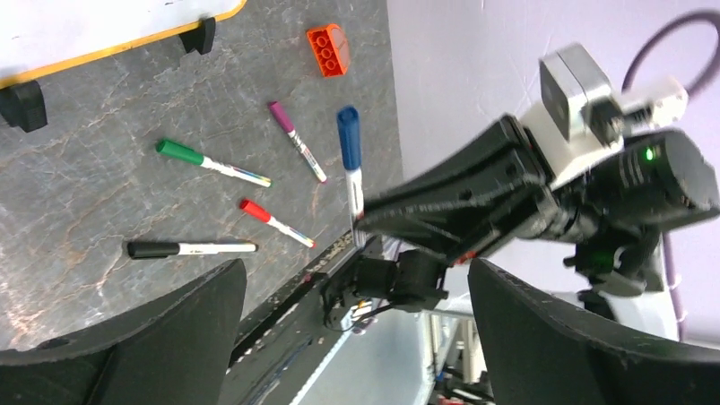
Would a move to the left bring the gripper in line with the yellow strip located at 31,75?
Yes
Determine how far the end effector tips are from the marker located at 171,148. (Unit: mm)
240mm
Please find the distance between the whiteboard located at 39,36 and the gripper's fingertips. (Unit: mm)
216mm
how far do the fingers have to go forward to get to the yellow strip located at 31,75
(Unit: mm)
124mm
